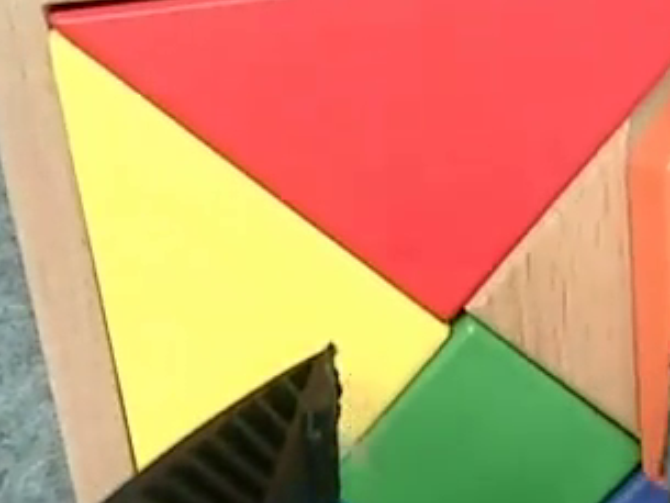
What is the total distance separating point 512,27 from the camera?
12.8 cm

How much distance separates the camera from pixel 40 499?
0.534ft

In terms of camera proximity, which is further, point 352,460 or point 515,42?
point 352,460

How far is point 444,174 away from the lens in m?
0.134

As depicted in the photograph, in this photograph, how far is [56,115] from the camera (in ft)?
0.443

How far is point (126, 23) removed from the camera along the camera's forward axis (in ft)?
0.428

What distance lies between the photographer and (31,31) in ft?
0.433

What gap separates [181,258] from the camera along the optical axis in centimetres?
14.0

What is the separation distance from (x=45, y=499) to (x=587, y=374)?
3.47 inches

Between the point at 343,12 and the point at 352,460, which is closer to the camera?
the point at 343,12

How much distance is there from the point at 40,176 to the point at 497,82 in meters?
0.063

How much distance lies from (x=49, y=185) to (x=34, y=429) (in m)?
0.043

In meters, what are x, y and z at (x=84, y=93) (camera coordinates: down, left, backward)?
(-0.021, 0.033, -0.133)

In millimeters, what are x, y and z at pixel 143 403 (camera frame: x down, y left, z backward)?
(22, 28, -147)

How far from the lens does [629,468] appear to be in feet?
0.484

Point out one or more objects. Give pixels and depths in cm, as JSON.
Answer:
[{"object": "square wooden tray", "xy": [53, 218], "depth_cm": 13.9}, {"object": "green square", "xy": [486, 466], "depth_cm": 14.8}, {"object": "large red triangle", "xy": [420, 106], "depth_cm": 13.2}, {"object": "yellow triangle", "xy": [201, 280], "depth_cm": 14.1}]

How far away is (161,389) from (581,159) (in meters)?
0.068
